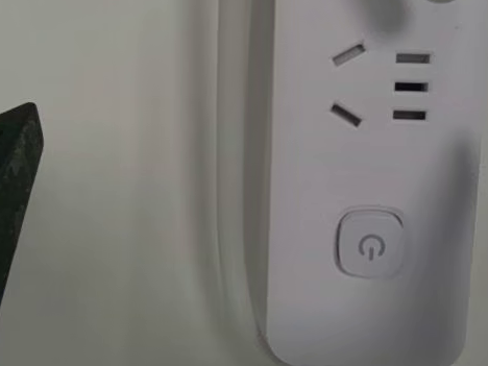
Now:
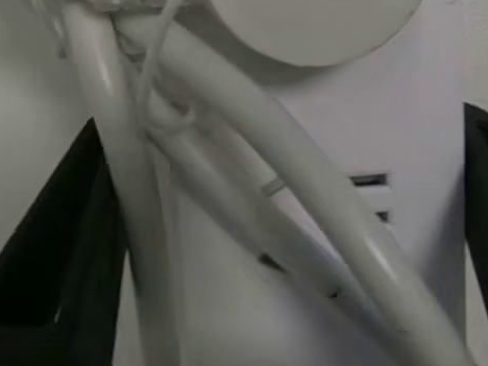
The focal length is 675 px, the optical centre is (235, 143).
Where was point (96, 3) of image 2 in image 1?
out of view
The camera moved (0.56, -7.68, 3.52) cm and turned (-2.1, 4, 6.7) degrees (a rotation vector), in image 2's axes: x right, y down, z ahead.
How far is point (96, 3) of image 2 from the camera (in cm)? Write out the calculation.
Match in image 1: out of view, so can't triangulate
Depth by eye ≈ 10.2 cm
